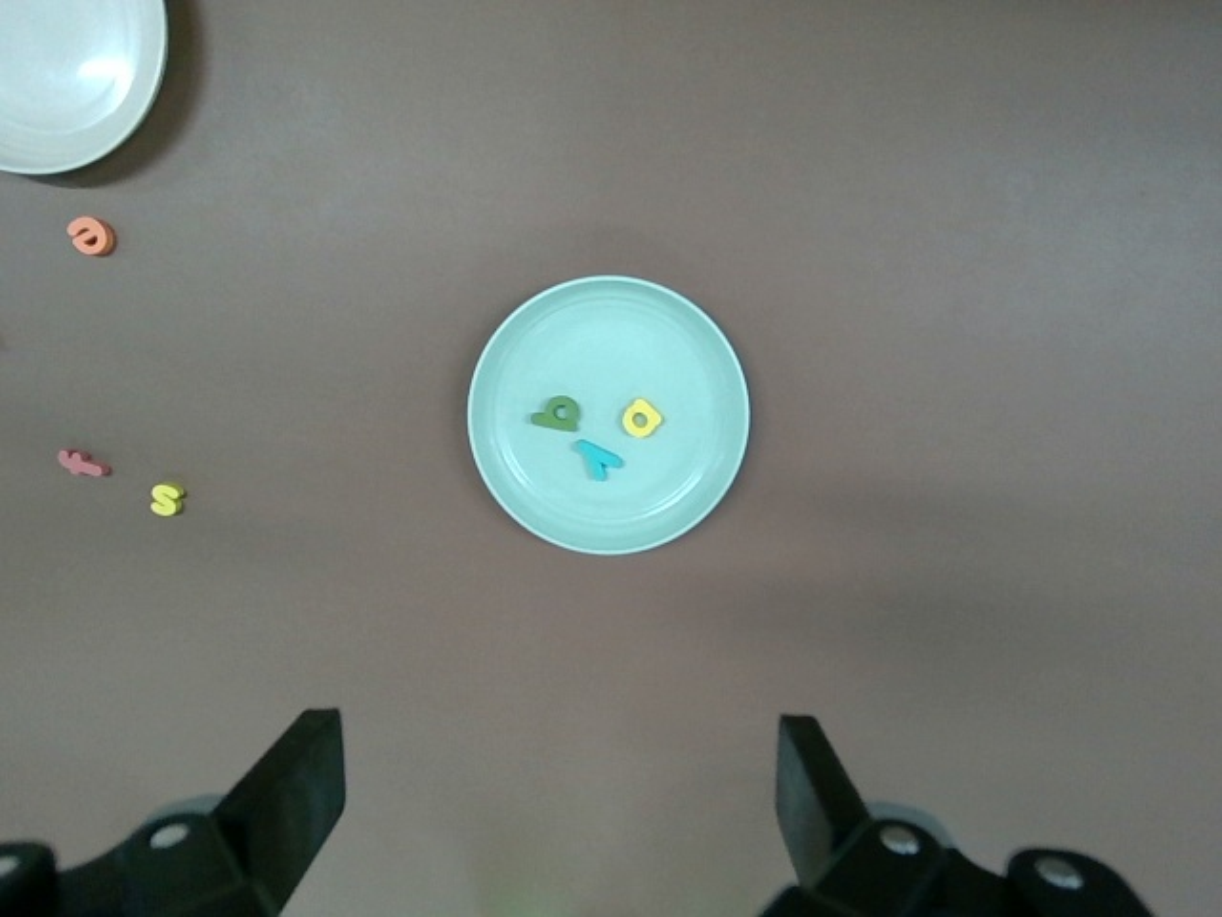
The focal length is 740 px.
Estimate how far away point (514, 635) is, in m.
0.586
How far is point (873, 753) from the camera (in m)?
0.601
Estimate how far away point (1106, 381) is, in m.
0.535
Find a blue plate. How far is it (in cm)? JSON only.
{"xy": [604, 472], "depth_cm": 54.9}
